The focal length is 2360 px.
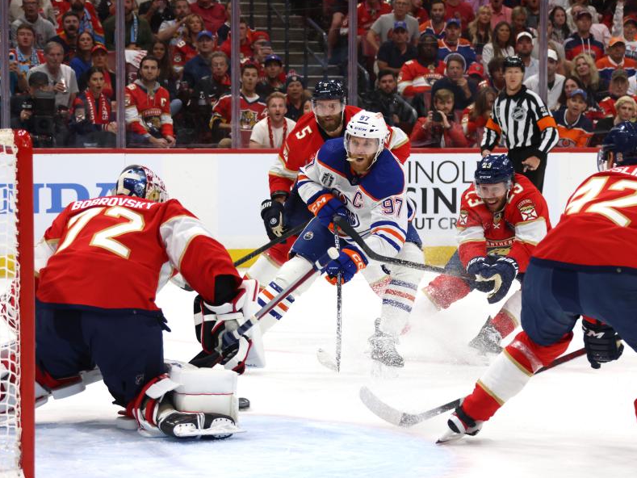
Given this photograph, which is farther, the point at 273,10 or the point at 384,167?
the point at 273,10

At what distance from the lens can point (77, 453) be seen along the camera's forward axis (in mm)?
6449

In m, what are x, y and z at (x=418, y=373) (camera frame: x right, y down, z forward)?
(0.39, 0.53, 9.27)

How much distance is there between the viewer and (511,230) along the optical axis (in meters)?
9.67

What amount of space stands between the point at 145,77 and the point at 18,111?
0.97m

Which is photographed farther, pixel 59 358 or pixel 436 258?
pixel 436 258

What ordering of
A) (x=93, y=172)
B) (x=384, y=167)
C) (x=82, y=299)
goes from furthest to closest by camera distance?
(x=93, y=172) → (x=384, y=167) → (x=82, y=299)

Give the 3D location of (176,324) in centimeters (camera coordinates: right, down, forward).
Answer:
(-69, 42, 1154)

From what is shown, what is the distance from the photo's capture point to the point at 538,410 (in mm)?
7772

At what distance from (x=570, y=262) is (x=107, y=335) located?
130 cm

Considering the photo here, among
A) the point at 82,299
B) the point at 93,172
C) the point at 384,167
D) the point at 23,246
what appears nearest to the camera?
the point at 23,246

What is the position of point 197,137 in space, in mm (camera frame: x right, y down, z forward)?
(-806, -675, 15711)

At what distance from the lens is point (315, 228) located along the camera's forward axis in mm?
9336

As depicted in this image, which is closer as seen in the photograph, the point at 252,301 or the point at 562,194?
the point at 252,301

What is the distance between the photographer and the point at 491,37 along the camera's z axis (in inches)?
653

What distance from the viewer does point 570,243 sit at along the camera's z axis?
6310 mm

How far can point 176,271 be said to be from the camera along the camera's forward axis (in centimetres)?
698

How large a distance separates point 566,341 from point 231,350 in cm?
96

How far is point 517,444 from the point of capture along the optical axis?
6812 millimetres

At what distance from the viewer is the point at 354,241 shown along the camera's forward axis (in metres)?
9.12

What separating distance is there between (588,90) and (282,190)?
6.58 metres

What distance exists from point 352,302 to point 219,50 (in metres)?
3.11

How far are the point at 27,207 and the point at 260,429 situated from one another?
1.83 meters
